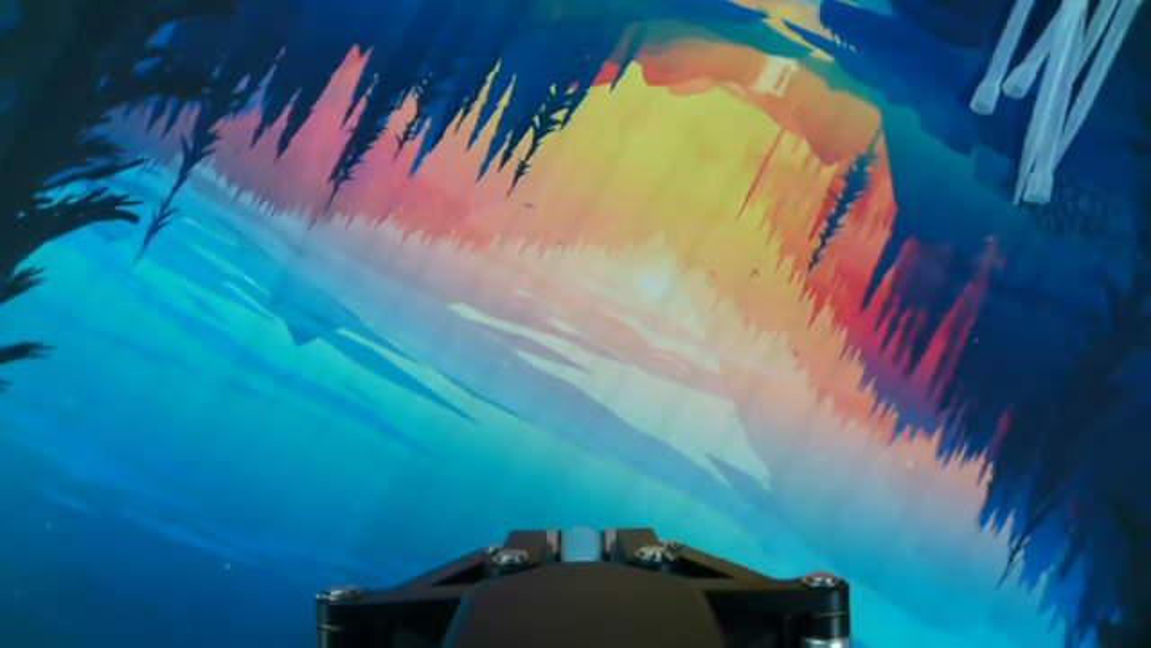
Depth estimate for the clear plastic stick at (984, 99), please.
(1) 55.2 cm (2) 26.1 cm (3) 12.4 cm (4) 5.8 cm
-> (1) 55.2 cm
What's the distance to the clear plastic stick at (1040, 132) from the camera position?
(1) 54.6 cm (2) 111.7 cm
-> (1) 54.6 cm
